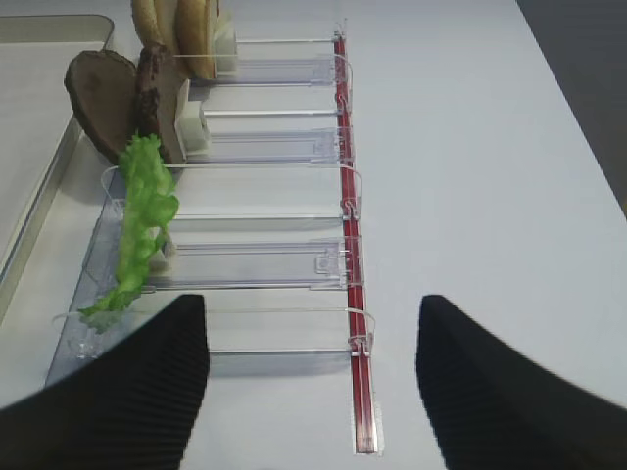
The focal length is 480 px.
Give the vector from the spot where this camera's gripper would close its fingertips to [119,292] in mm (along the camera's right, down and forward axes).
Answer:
(-96, 10, 114)

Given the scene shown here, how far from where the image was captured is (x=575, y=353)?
29.3 cm

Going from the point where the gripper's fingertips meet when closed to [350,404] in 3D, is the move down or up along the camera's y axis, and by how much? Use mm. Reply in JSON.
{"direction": "down", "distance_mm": 81}

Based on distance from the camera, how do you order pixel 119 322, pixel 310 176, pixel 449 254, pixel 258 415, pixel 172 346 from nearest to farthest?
pixel 172 346 → pixel 258 415 → pixel 119 322 → pixel 449 254 → pixel 310 176

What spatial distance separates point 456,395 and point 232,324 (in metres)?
0.229

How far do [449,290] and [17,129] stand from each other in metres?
0.380

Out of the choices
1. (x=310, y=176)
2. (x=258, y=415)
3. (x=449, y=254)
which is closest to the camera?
(x=258, y=415)

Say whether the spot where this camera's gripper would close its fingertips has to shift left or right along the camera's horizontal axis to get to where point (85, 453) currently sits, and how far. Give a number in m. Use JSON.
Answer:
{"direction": "left", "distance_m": 0.028}

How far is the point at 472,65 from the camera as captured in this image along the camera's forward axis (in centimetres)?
47.2

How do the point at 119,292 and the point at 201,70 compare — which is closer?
the point at 119,292

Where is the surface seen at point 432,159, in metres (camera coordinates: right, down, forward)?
(0.096, -0.050, 0.394)

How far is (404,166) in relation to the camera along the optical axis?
38.9cm

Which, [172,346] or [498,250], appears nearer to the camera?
[172,346]

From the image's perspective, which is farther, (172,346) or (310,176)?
(310,176)

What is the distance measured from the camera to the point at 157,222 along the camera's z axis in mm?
242

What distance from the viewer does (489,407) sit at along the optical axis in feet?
0.258

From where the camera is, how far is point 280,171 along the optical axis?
38.6 centimetres

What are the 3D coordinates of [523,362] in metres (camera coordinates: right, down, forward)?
(0.037, 0.025, 0.085)

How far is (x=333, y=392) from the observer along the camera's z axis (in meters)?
0.280

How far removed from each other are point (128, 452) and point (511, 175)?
14.39 inches

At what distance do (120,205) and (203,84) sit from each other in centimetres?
14.9

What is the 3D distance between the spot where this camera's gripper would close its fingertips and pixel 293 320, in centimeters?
19.0

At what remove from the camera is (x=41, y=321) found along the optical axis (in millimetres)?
310

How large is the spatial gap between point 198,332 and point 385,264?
0.234 m

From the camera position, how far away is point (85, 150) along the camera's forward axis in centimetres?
40.5

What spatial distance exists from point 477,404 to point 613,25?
24.86 inches

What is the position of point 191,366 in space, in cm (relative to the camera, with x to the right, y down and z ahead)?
(-2.8, 3.3, 10.7)
